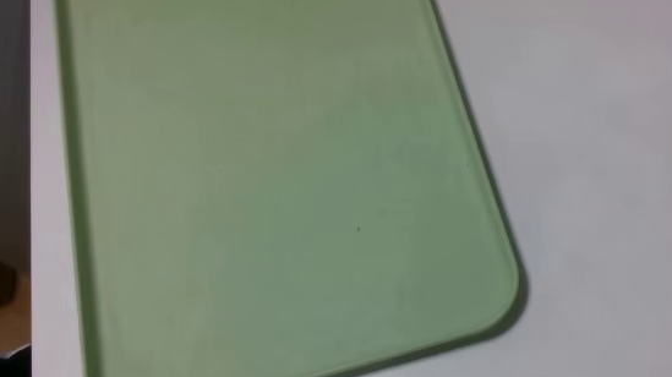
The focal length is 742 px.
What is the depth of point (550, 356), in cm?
41.6
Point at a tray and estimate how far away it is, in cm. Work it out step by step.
Pixel: (281, 179)
Endpoints: (70, 199), (485, 162)
Apparent span = sqrt((485 - 70)**2 + (199 - 162)**2) = 417 px
Physical span ~ 27.9 cm
Depth = focal length * physical span / apparent span = 742 * 27.9 / 417 = 49.6 cm
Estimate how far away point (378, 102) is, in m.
0.495
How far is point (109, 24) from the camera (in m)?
0.561
